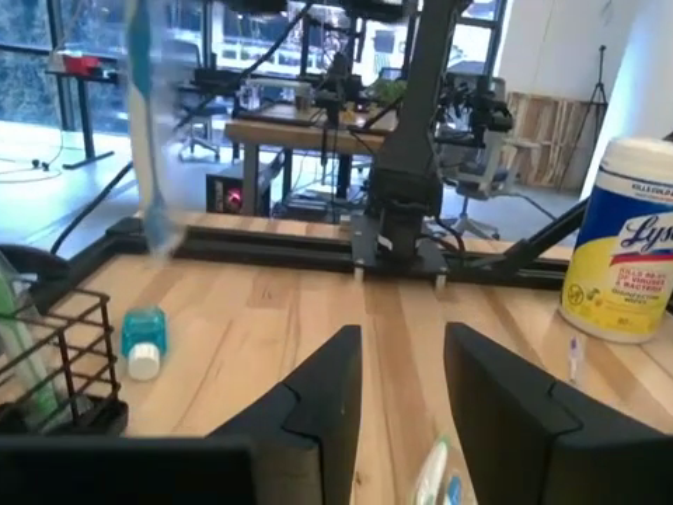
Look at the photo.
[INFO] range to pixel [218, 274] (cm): 56.3
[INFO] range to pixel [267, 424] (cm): 6.1
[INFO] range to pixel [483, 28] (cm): 440.8
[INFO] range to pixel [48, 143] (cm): 434.6
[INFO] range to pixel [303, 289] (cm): 54.2
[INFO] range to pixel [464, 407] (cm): 8.9
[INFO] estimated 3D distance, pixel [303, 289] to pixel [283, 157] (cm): 242.3
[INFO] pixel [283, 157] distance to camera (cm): 286.3
